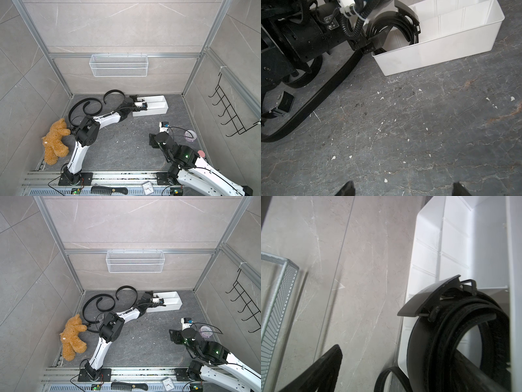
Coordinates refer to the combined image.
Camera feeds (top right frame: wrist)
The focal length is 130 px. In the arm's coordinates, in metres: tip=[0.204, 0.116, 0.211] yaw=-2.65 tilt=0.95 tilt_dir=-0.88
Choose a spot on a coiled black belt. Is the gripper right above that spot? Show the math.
Coiled black belt: at (396, 22)
Going straight down, the gripper lands at: (432, 185)
Gap right in the image ≈ -0.043 m
Gap up in the image ≈ 0.302 m
Image right, in the arm's axes = (cos(yaw), sin(yaw)) = (cos(-2.65), sin(-2.65)) = (-0.882, -0.472)
Image up, in the arm's axes = (-sin(yaw), cos(yaw)) = (0.472, -0.882)
Move = gap right × image right + gap up × image up = -0.043 × (-0.882, -0.472) + 0.302 × (0.472, -0.882) = (0.180, -0.246) m
Goal = tip + move = (0.204, 0.116) + (0.180, -0.246) = (0.384, -0.130) m
Distance to move = √(0.180² + (-0.246)²) = 0.305 m
Lined up (within 0.02 m)? 0.305 ≥ 0.02, so no
